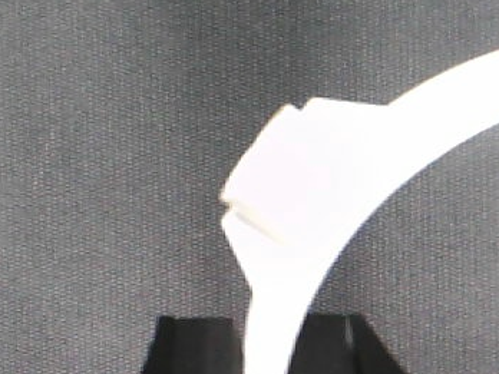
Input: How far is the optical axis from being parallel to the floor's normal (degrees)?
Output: 5°
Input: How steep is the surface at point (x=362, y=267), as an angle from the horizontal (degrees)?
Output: 0°
